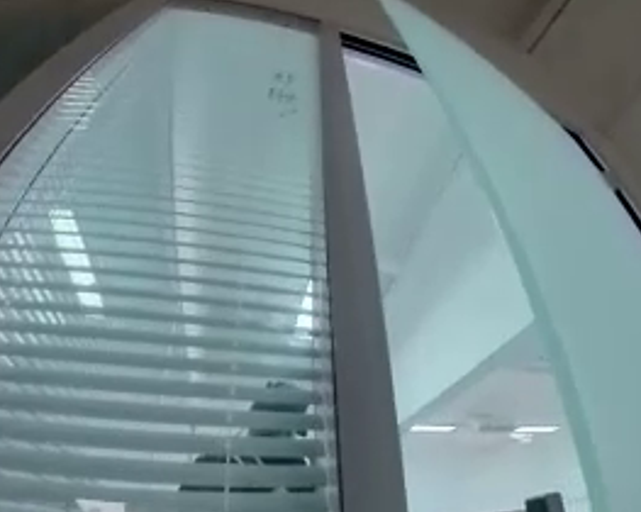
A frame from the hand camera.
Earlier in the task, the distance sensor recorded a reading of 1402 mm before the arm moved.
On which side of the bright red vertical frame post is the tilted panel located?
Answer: The right side, but the post is grey.
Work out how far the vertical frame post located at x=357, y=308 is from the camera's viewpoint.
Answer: about 32.2 cm
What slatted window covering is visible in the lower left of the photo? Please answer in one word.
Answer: Blinds
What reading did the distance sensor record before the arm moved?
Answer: 1402 mm
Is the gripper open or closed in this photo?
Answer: No gripper is visible in the photo, so its state cannot be determined.
